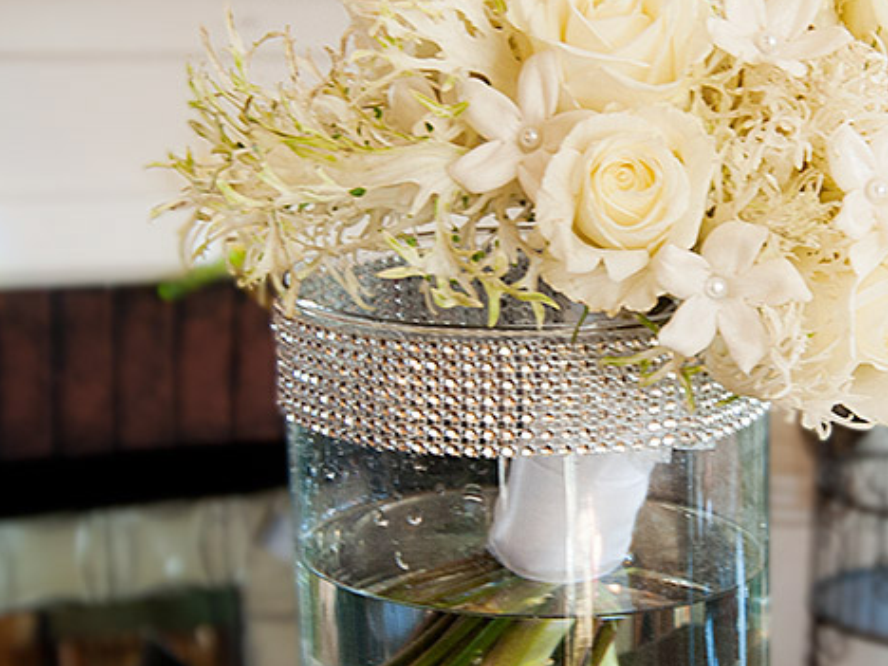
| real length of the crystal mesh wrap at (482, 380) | 0.145 m. |
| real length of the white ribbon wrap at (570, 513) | 0.059 m. |
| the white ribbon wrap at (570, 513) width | 0.041 m. |
